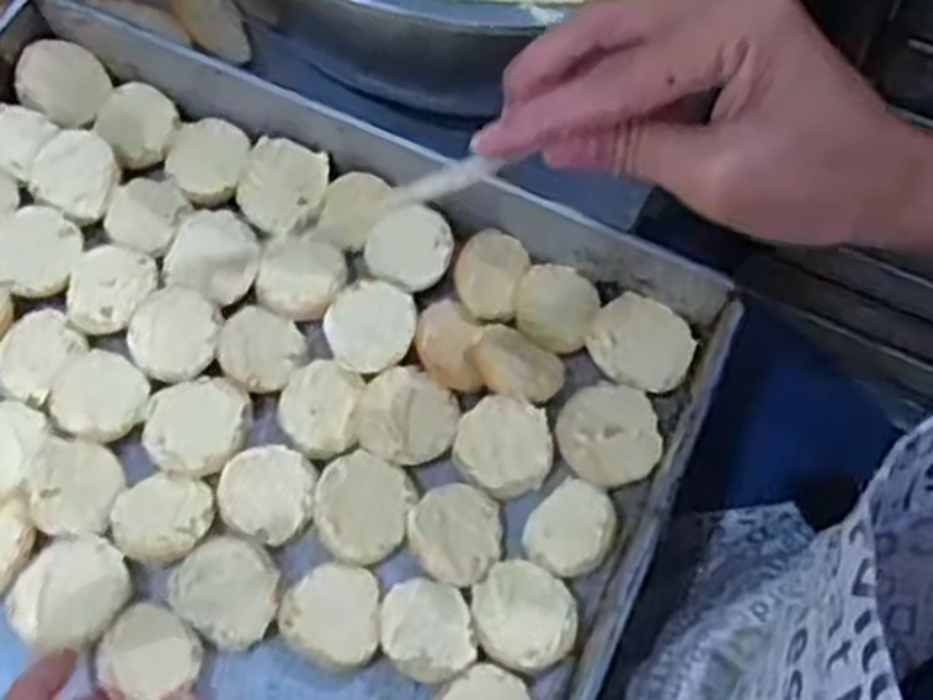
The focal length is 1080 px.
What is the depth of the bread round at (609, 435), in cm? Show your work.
Endpoints: (609, 383), (609, 490)
Actual span ≈ 4.6 cm
Span in pixels = 490 - 383 = 107 px
Depth = focal length · actual span / span in pixels = 1080 · 4.6 / 107 = 46.4 cm
